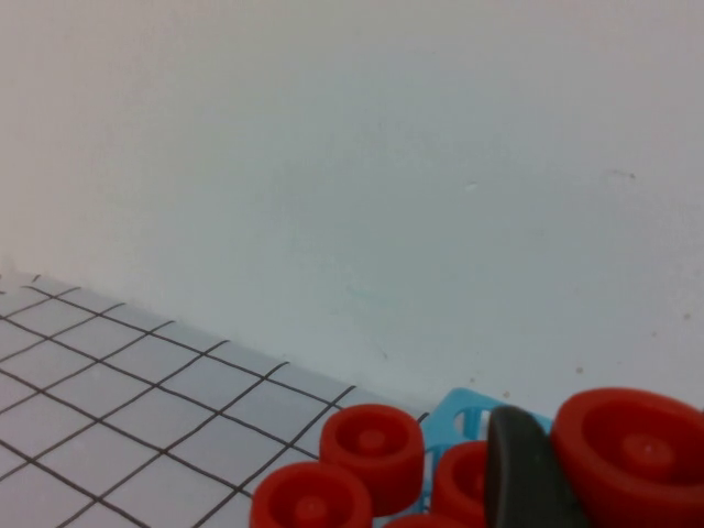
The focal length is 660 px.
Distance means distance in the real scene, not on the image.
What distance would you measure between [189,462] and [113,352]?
0.108 metres

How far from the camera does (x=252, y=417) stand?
0.333 meters

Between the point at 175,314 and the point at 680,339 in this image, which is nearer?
the point at 680,339

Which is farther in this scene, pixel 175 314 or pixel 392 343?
pixel 175 314

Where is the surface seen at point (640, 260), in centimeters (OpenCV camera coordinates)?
(11.1, -0.5, 25.0)

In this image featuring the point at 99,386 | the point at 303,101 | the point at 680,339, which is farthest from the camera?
the point at 99,386

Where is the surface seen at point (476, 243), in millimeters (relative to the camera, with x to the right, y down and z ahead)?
(55, -13, 277)

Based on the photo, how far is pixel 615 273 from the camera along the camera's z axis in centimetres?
25.5

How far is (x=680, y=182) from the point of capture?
0.774 feet

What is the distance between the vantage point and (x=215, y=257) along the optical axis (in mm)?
351

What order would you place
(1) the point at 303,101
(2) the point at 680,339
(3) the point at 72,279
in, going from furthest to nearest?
1. (3) the point at 72,279
2. (1) the point at 303,101
3. (2) the point at 680,339

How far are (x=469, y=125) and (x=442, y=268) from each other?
62mm

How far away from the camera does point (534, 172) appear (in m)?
0.257

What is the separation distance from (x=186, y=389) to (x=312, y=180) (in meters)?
0.135

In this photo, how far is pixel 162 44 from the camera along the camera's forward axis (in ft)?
1.042

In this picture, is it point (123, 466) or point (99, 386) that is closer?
point (123, 466)

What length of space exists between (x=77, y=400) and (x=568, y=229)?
0.831 ft

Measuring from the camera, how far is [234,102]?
309 millimetres

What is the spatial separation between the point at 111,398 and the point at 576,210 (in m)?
0.245

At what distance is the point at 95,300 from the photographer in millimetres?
419

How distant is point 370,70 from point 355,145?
3.2cm

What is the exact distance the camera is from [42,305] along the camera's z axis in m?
0.425

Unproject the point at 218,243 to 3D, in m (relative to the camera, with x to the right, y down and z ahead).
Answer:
(-0.065, -0.016, 0.345)
